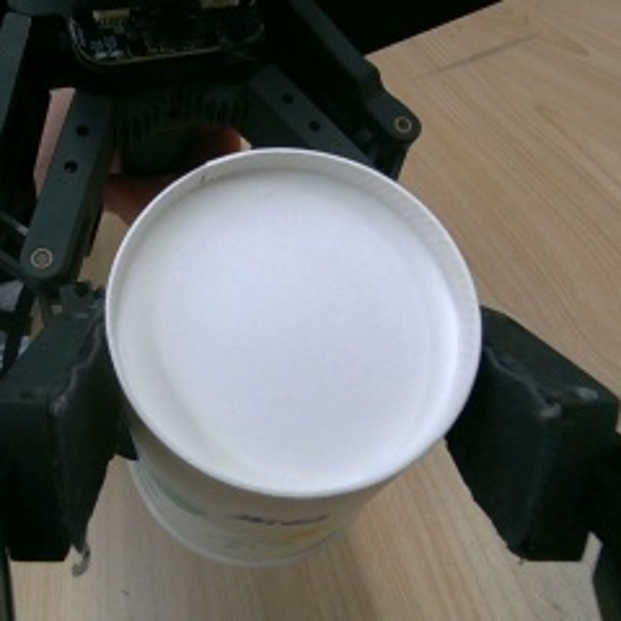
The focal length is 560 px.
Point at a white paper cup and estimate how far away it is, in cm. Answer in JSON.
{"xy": [296, 319], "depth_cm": 8.4}
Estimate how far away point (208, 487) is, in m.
0.077
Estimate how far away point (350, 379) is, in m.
0.081
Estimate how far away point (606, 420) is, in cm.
6.9
